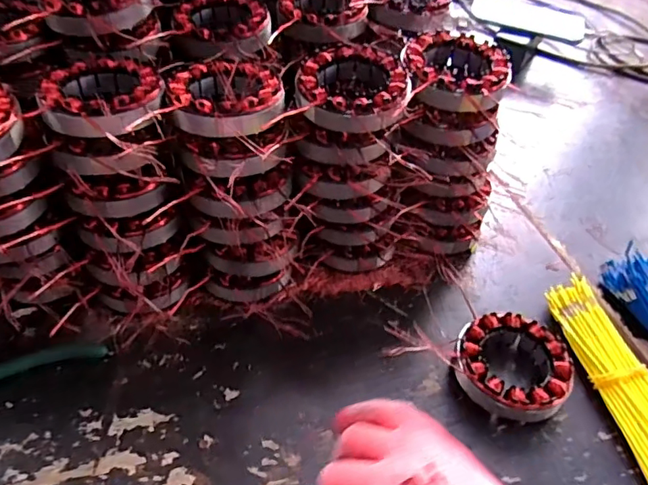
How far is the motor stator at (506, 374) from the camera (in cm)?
42.8
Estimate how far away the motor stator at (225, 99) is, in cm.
39.8
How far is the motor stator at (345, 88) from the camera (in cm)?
41.5
